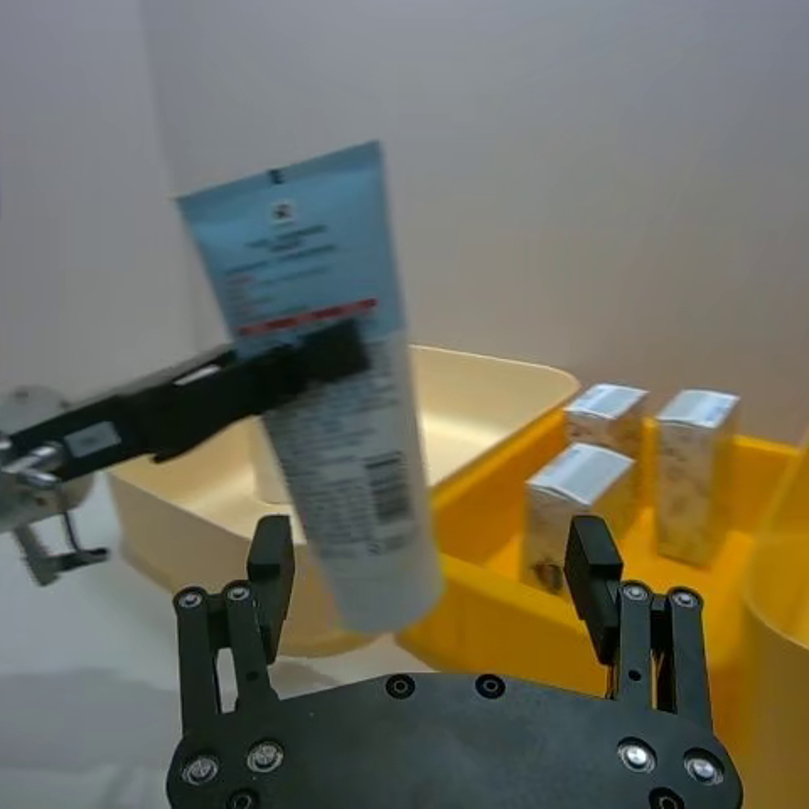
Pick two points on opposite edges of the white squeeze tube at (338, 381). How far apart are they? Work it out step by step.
Actual span ≈ 17.3 cm
Edge pixels: (277, 169), (408, 622)
Span in pixels = sqrt((408 - 277)^2 + (622 - 169)^2) = 472 px
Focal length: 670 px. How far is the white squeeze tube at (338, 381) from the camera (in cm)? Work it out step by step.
Distance = focal length * actual span / span in pixels = 670 * 17.3 / 472 = 24.6 cm
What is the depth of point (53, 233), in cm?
77.4
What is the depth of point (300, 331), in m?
0.232
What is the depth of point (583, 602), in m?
0.158
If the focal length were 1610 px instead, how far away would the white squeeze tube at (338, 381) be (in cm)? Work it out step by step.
Distance = focal length * actual span / span in pixels = 1610 * 17.3 / 472 = 59.0 cm
